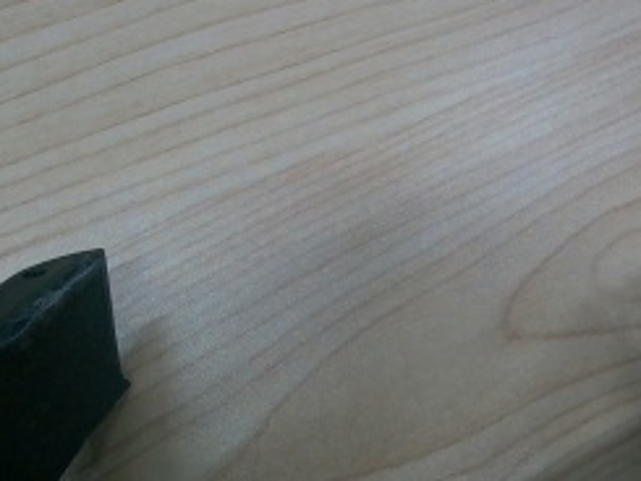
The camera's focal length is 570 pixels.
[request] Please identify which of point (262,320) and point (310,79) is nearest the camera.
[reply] point (262,320)
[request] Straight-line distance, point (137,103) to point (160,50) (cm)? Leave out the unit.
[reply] 1.6
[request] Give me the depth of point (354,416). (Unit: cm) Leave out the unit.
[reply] 11.2
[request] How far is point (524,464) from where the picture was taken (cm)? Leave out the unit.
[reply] 10.8
